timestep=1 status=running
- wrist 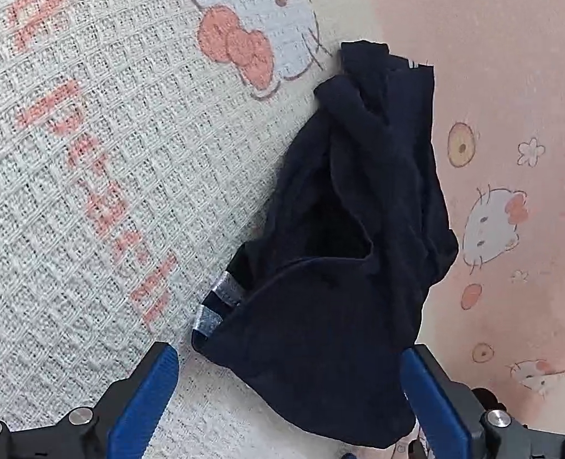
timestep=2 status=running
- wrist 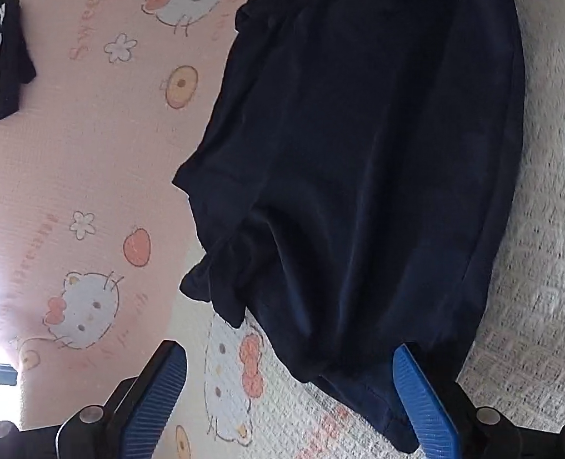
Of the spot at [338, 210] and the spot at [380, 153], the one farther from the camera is the spot at [338, 210].
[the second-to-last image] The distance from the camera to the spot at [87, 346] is 4 inches.
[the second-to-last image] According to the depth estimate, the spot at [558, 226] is 19 inches from the camera.
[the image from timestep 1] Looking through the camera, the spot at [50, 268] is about 3 inches away.
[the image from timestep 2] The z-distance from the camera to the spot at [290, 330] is 8 inches.
